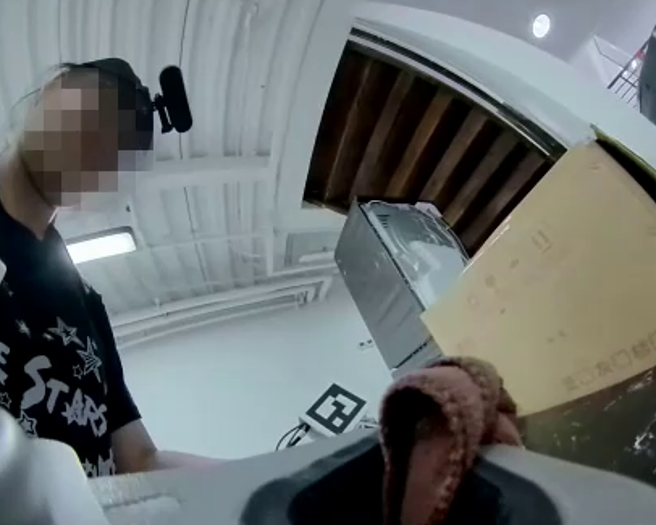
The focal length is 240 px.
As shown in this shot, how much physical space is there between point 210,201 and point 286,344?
5.369 ft

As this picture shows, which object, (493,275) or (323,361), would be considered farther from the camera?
(323,361)

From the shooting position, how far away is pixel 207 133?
5.517ft

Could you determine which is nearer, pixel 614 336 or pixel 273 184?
pixel 614 336

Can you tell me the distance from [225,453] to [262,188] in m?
2.383

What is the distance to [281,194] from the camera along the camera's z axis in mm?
1966

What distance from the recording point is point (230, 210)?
7.203ft

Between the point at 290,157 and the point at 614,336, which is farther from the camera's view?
the point at 290,157

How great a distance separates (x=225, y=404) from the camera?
221.6cm

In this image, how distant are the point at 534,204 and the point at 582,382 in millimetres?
321

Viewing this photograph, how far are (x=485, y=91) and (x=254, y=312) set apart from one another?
10.005ft

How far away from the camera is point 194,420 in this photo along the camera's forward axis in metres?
2.064

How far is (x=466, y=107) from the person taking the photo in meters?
1.440

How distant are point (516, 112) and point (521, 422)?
2.117 m

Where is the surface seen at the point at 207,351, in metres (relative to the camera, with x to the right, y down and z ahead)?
(-1.331, 0.890, 2.538)

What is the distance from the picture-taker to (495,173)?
5.217ft

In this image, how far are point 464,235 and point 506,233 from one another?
199.3 centimetres

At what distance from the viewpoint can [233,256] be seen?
254.9 centimetres

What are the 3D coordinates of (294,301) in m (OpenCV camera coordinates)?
(-0.405, 0.455, 2.993)

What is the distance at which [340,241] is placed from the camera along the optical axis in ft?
5.052

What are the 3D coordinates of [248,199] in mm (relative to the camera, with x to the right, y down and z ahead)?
(-685, -538, 2169)

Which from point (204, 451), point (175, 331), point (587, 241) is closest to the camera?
point (587, 241)

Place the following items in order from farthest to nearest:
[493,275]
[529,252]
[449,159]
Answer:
[449,159], [493,275], [529,252]
